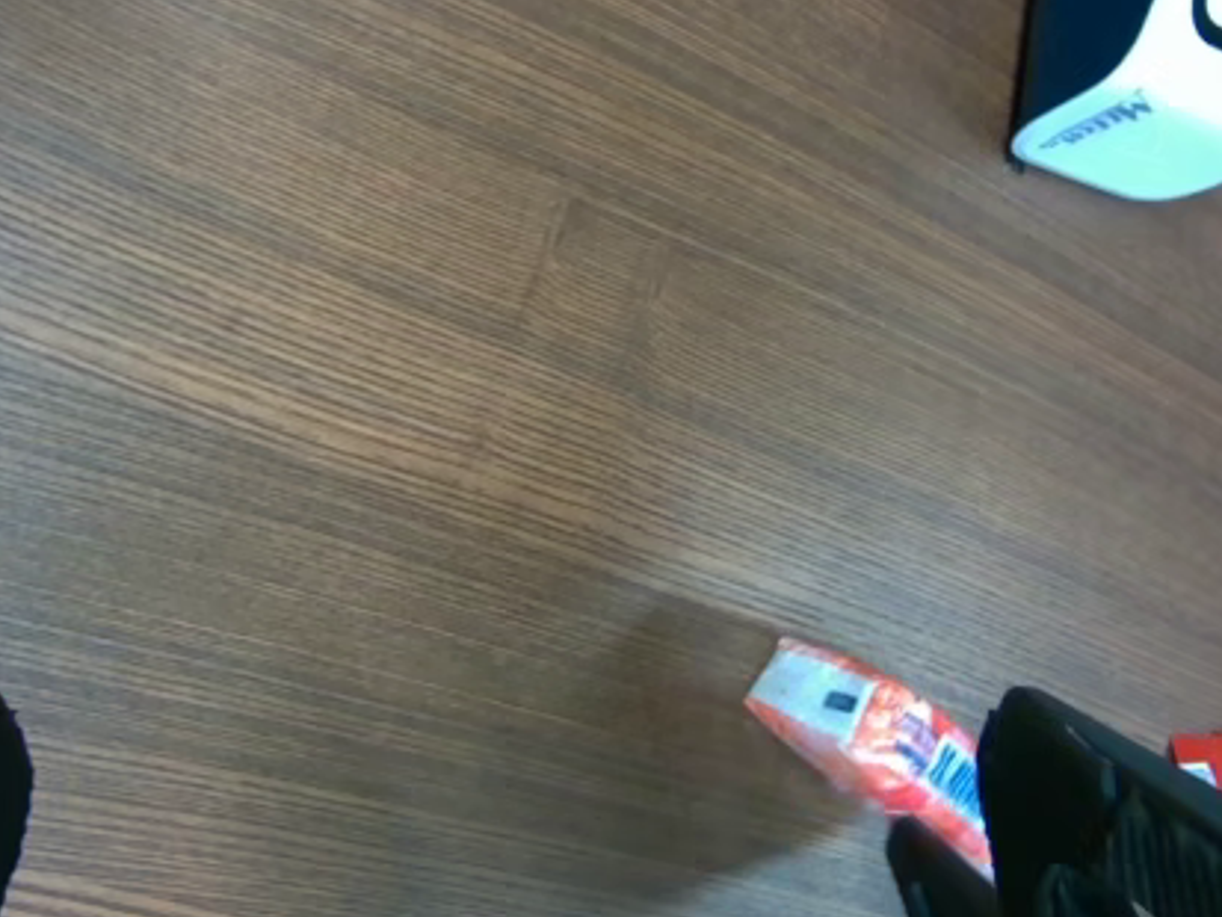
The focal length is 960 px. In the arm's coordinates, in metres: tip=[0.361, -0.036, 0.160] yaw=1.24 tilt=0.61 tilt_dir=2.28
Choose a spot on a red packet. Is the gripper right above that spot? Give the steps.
Red packet: pixel (812, 711)
Going straight down, the gripper lands at: (287, 563)
Offset right in the picture: about 0.149 m
Offset up in the picture: about -0.044 m
Picture right, in the arm's axes = (cos(yaw), sin(yaw)) = (cos(1.24), sin(1.24)) = (0.325, 0.946)
Picture up, in the arm's axes = (-sin(yaw), cos(yaw)) = (-0.946, 0.325)
Move = offset right * picture right + offset up * picture up = 0.149 * (0.325, 0.946) + (-0.044) * (-0.946, 0.325) = (0.090, 0.127) m
Goal = tip + move = (0.361, -0.036) + (0.090, 0.127) = (0.451, 0.091) m
Distance to move = sqrt(0.090^2 + 0.127^2) = 0.156 m
Lined up (within 0.02 m)? 0.156 >= 0.02, so no
